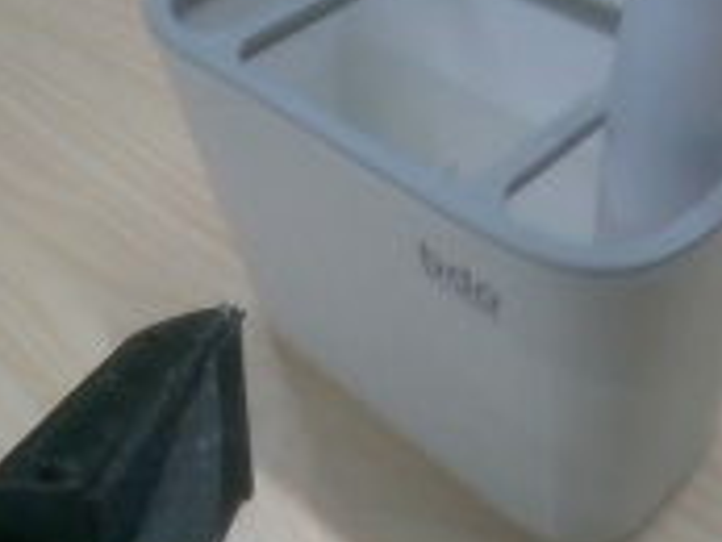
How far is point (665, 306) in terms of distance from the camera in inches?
6.14

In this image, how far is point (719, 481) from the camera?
0.24 meters

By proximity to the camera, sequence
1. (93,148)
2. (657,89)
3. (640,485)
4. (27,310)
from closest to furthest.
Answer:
1. (657,89)
2. (640,485)
3. (27,310)
4. (93,148)

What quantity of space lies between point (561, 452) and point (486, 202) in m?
0.07

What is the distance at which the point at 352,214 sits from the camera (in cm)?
19.2

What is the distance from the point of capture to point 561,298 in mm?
154

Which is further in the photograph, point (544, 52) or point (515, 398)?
point (544, 52)

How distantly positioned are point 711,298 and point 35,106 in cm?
32.6

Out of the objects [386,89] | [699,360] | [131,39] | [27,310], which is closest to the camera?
[699,360]

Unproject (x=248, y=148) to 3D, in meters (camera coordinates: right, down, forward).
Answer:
(-0.025, -0.028, 0.215)

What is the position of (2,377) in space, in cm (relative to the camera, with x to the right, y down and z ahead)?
(-11.4, 3.5, 30.7)

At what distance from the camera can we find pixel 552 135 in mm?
173

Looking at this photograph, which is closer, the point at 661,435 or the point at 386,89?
the point at 661,435

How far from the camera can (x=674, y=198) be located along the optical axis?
166mm

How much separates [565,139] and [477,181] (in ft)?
0.07

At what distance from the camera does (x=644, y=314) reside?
0.507 ft

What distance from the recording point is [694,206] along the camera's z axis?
0.549 ft

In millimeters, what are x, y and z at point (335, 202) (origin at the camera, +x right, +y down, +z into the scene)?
(-5, -14, 194)

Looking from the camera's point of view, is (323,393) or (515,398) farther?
(323,393)

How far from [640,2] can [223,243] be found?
0.700ft

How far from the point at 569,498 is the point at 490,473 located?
24 mm

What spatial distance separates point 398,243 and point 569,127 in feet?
0.13

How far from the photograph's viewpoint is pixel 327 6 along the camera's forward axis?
0.22m
